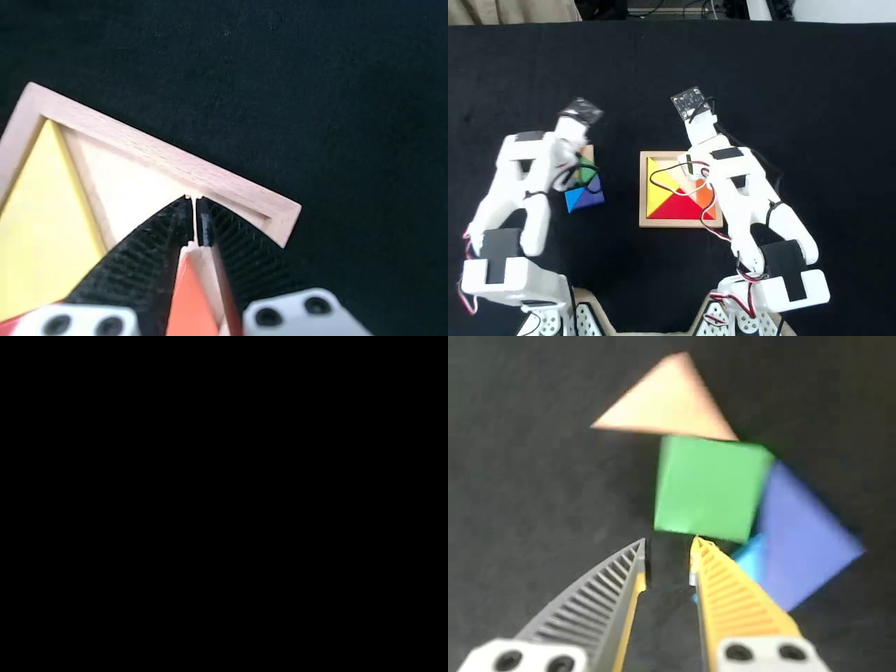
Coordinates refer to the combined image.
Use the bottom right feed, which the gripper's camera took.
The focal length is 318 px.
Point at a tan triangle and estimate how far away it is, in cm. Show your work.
Location: (668, 402)
Endpoints: (664, 433), (671, 355)
Size in the image = √((671 - 664)² + (433 - 355)²) = 78 px
Actual size ≈ 2.6 cm
Depth = focal length × actual size / size in the image = 318 × 2.6 / 78 = 10.6 cm
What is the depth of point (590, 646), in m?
0.079
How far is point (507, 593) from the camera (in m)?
0.146
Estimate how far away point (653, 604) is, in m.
0.140
